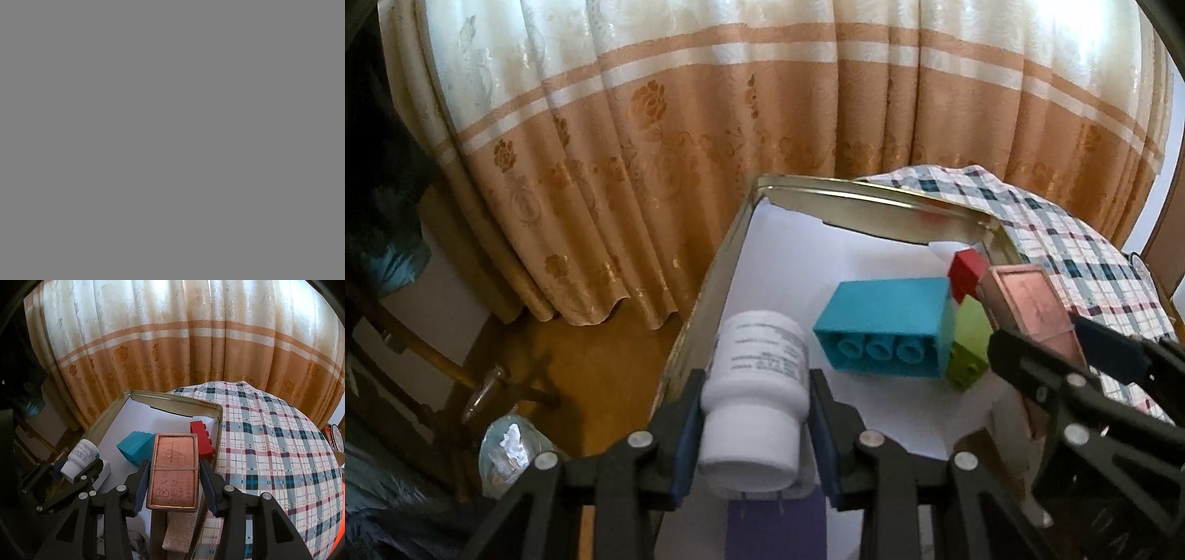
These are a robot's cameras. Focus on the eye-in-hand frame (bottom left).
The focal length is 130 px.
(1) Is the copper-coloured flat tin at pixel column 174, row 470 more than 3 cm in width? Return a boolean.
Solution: true
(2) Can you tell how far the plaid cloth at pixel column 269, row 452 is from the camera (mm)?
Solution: 188 mm
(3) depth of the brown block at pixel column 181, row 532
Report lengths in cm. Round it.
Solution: 10 cm
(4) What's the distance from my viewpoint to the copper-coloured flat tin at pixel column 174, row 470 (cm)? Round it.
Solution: 11 cm
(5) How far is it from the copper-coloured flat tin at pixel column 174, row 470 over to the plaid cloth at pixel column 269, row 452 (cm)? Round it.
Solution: 19 cm
